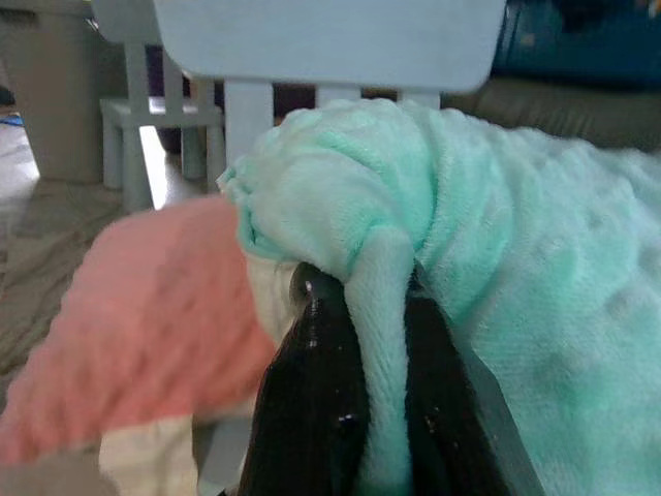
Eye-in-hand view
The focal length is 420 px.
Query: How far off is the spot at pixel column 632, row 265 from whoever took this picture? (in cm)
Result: Approximately 10.7 cm.
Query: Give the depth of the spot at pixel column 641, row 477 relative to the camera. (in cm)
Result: About 8.1 cm from the camera.
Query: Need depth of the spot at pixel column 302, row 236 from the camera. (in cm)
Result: It's roughly 9.1 cm from the lens.
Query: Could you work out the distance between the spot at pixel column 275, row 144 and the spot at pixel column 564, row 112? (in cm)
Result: I'd say 104.5 cm.
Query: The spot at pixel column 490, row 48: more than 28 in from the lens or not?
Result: no
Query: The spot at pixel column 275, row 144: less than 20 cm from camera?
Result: yes
